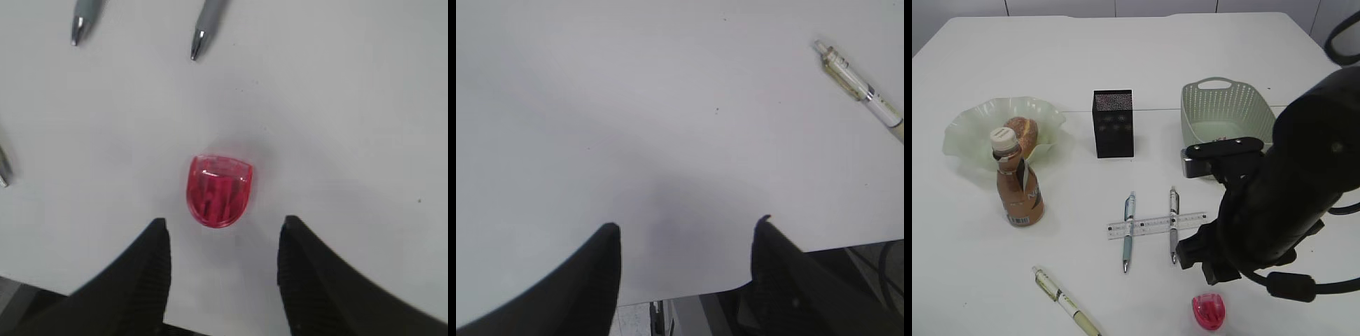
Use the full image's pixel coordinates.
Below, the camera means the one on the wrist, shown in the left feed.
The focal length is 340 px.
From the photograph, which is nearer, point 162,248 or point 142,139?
point 162,248

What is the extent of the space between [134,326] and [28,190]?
182 mm

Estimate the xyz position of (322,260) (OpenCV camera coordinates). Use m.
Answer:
(0.024, 0.027, 0.087)

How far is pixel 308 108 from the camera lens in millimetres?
203

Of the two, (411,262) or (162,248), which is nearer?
(162,248)

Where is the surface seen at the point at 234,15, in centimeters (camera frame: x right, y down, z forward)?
(0.5, -8.0, 19.8)

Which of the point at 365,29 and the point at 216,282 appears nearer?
the point at 365,29

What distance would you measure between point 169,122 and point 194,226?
68 millimetres

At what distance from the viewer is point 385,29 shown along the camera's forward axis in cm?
19.3

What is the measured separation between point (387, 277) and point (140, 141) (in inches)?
6.89

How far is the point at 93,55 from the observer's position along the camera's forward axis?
0.207m

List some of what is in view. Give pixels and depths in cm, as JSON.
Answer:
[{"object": "red pencil sharpener", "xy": [218, 191], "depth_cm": 19.8}]

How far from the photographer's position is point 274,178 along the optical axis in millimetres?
211

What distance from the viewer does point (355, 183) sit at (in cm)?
20.8

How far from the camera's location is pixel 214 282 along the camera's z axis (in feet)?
0.737

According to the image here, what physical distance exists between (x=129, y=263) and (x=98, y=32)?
0.162m

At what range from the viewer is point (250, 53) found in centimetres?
20.1

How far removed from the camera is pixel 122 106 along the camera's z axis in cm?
21.0
